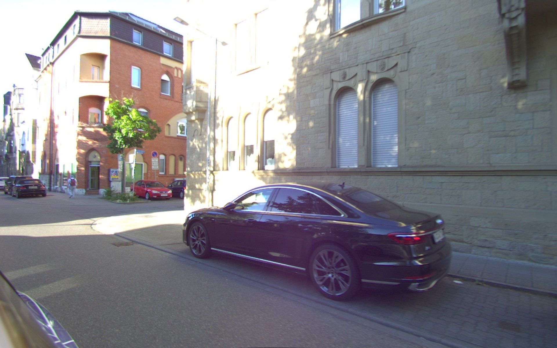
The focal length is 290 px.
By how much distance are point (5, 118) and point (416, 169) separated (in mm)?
74034

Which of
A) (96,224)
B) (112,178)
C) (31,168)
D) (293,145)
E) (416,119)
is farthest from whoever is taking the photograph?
(31,168)

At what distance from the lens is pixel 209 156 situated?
1164cm

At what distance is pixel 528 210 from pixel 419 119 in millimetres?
2537

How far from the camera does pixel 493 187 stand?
17.9 ft

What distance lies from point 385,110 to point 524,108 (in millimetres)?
2602

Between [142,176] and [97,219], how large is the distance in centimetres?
1611

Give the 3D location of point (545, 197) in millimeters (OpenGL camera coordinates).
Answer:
(4658, -402, -4963)

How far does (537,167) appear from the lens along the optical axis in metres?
5.03

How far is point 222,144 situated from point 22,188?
62.9 feet

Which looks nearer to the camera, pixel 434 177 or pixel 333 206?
pixel 333 206

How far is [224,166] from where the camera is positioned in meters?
11.5

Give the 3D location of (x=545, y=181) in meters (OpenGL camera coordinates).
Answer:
(4.68, -0.15, -4.99)

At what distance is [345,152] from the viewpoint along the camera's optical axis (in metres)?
7.79

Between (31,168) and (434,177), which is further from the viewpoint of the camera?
(31,168)

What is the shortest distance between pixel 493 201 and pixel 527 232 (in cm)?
69

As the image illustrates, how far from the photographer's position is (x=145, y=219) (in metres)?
11.2

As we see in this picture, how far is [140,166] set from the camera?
26598 mm

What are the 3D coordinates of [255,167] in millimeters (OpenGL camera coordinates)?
(-644, 185, -10146)

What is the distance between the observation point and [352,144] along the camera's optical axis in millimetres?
7661

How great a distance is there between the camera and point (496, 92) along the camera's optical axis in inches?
215

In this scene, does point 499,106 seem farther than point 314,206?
Yes

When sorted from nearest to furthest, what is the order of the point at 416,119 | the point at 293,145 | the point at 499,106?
1. the point at 499,106
2. the point at 416,119
3. the point at 293,145
